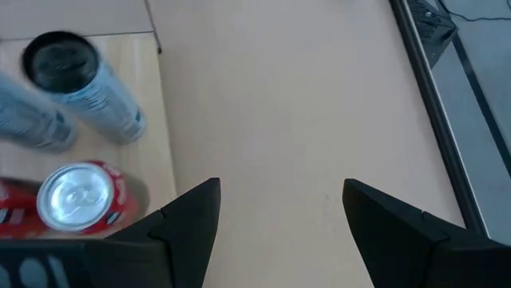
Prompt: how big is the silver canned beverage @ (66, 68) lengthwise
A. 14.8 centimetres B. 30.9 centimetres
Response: A

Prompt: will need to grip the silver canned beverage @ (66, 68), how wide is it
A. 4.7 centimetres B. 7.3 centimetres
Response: A

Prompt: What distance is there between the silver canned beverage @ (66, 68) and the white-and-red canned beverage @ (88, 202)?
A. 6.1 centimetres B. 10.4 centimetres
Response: B

